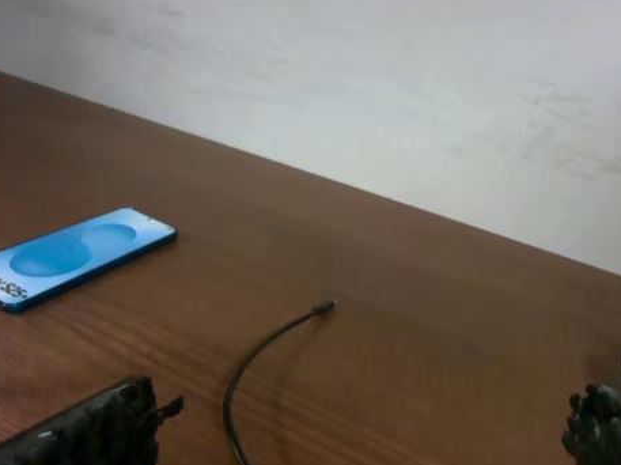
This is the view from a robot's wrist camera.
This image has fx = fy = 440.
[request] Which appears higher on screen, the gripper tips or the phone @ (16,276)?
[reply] the phone @ (16,276)
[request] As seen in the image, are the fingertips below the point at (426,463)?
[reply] no
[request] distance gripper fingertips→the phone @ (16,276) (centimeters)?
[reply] approximately 36.9 cm
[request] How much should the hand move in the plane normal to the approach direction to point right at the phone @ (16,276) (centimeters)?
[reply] 27.7 cm left, 9.6 cm down
